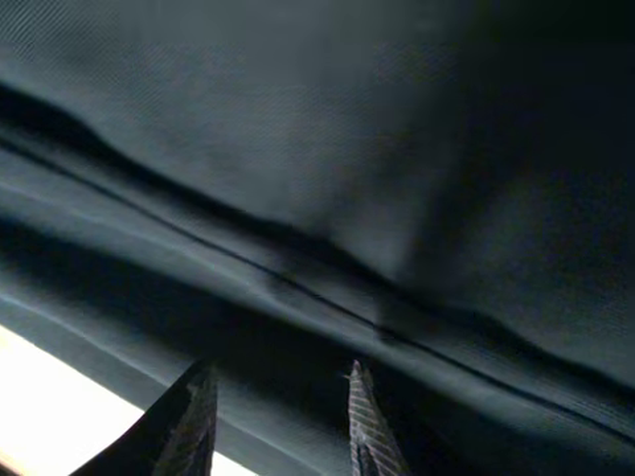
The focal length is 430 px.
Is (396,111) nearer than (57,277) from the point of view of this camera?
Yes

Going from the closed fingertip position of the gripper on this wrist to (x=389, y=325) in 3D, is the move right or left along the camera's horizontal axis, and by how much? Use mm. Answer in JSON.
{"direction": "right", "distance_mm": 26}

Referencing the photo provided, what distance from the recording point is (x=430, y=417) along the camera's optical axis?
0.120 m

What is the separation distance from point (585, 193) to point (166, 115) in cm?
9.6

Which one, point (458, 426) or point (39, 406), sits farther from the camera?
point (39, 406)

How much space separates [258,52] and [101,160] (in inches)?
2.32

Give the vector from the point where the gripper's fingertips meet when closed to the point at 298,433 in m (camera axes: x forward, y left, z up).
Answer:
(0.034, -0.002, -0.024)

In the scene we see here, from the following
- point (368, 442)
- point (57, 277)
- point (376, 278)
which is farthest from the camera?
point (57, 277)

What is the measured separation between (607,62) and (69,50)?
118 millimetres

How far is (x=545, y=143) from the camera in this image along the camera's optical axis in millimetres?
84

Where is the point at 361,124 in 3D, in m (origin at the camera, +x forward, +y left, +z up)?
(0.094, -0.009, 0.024)

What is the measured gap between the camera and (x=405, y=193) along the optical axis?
98mm

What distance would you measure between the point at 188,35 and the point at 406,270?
2.94 inches

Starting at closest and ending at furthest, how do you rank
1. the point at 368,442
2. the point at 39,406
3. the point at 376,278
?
1. the point at 368,442
2. the point at 376,278
3. the point at 39,406

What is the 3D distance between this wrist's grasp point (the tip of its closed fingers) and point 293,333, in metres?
0.032

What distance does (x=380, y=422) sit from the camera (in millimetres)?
73

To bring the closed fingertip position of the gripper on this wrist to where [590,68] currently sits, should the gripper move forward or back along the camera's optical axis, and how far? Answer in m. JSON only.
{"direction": "back", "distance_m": 0.019}

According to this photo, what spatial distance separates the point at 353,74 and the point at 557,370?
8.1 cm

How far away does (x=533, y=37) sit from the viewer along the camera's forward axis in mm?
76

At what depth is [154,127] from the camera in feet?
0.364

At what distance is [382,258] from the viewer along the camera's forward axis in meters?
0.106

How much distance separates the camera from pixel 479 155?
0.089 m

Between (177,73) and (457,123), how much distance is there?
6.5cm

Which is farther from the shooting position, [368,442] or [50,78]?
[50,78]

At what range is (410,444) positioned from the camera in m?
0.063

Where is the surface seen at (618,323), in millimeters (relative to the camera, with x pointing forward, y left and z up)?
(95, -63, -18)

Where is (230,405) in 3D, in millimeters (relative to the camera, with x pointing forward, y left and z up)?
(132, 27, -52)
